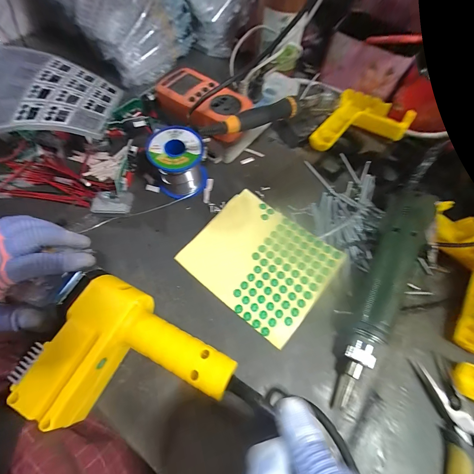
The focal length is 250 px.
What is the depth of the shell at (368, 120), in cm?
39.8
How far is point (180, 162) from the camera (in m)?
0.29
